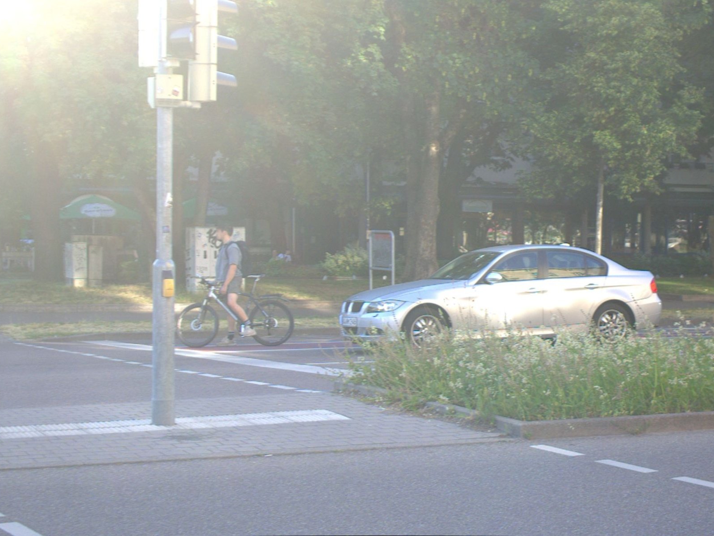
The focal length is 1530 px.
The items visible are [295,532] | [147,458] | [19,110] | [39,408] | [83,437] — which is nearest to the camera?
[295,532]

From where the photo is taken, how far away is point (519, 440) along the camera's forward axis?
34.6 ft

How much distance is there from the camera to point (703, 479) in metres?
9.33

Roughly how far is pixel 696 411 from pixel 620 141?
59.9 feet

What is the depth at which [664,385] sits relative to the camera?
37.6ft

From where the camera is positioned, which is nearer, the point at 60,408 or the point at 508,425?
the point at 508,425

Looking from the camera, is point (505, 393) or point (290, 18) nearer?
point (505, 393)

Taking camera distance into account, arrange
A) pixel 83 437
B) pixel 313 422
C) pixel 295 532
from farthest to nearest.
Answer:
pixel 313 422 > pixel 83 437 > pixel 295 532

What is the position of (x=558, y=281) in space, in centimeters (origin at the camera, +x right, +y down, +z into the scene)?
(265, 17, 2015)

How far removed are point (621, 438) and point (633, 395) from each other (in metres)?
0.71

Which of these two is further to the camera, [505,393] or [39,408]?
[39,408]

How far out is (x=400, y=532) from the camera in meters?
7.68

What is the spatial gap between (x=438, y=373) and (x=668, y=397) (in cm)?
202

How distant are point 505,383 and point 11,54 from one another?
19.4 meters

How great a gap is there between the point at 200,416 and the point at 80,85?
17.6 m

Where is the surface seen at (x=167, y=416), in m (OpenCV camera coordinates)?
(-1.44, 1.12, 11.63)

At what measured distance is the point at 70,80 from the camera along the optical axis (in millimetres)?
28206

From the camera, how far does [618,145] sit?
29077 millimetres

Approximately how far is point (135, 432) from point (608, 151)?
2120cm

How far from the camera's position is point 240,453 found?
32.5ft

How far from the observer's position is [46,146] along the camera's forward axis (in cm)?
3300

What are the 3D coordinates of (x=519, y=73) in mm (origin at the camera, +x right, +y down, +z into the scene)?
(3299, -3924, 31062)

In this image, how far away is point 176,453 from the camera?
9.96 meters
